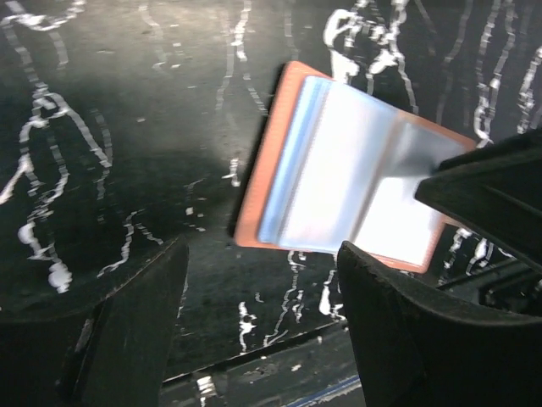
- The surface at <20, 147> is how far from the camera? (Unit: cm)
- 13.9 centimeters
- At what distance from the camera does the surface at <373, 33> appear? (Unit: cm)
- 19.0 centimeters
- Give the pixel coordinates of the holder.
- <346, 183>
